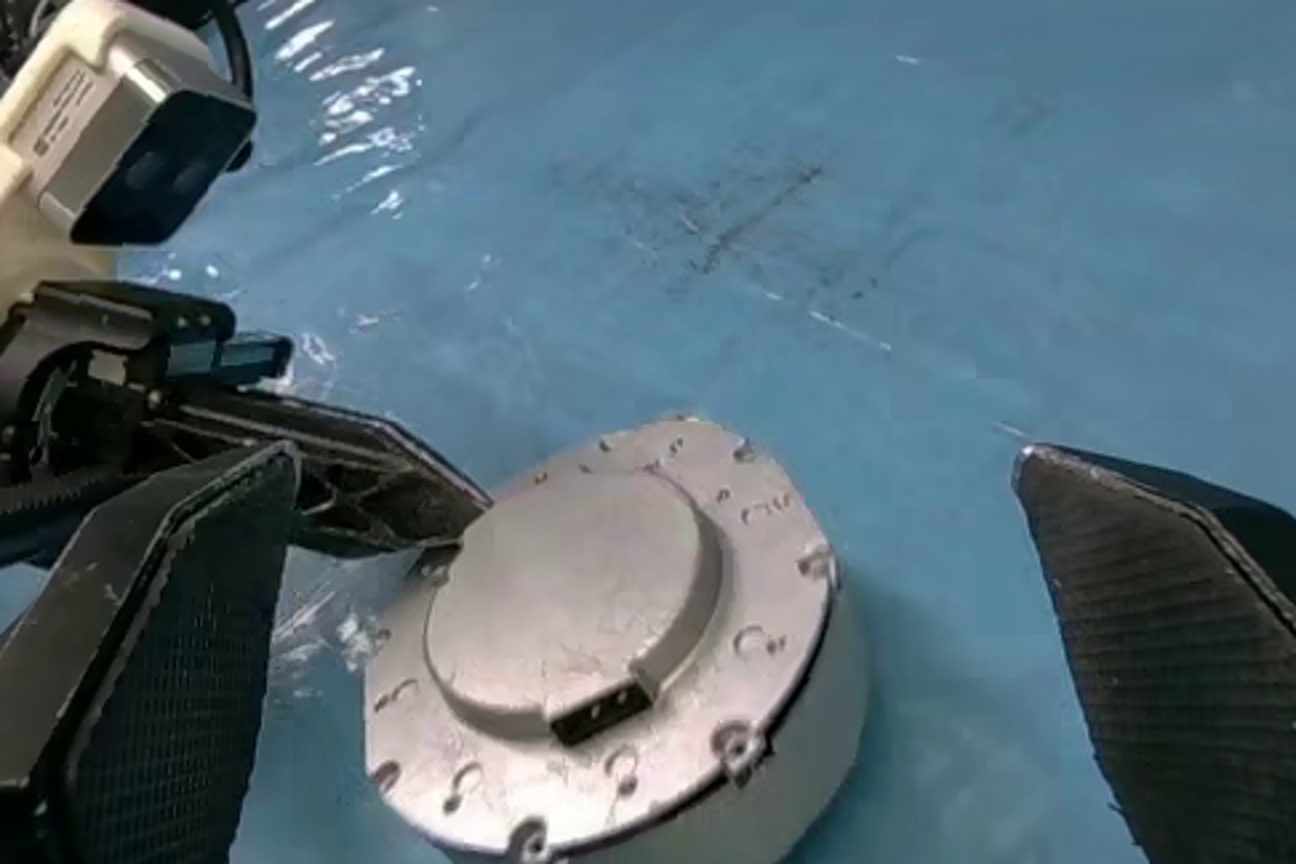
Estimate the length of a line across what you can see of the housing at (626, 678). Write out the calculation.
Actual size ≈ 7.8 cm
Opposite edges: (470, 527), (796, 843)
Size in the image = √((796 − 470)² + (843 − 527)²) = 454 px
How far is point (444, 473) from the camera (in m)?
0.209
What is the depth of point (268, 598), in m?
0.093
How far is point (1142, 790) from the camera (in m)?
0.082
